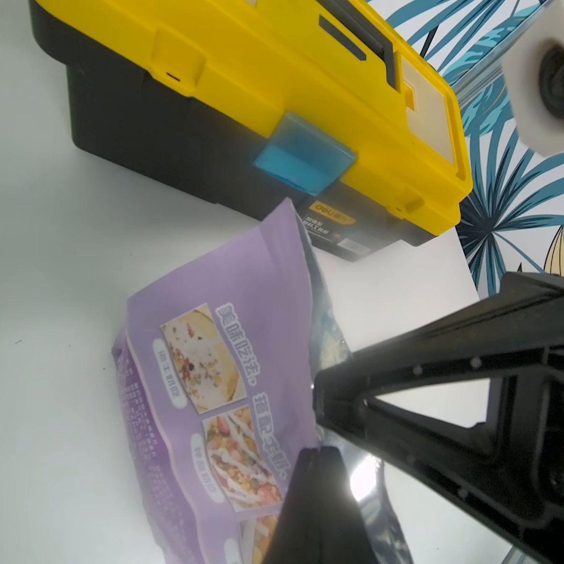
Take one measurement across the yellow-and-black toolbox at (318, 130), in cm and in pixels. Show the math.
Physical size ≈ 36.5 cm
Edge pixels: (70, 130), (462, 130)
Size in pixels = 462 − 70 = 392 px
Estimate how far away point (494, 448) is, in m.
0.101
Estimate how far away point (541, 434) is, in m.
0.084
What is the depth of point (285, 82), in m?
0.209
